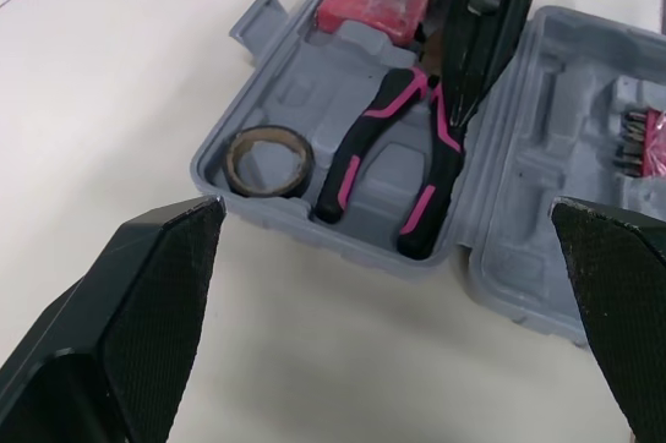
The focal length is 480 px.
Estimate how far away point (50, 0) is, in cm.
30.6
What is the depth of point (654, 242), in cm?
7.1
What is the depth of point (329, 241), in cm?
20.1
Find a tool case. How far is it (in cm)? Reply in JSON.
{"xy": [542, 137], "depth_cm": 24.3}
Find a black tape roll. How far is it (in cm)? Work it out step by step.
Position in the image: (240, 143)
Edges: (223, 161), (312, 161)
Size in pixels = 312 - 223 = 89 px
Physical size ≈ 4.2 cm
Distance = focal length · physical size / size in pixels = 480 · 4.2 / 89 = 22.7 cm
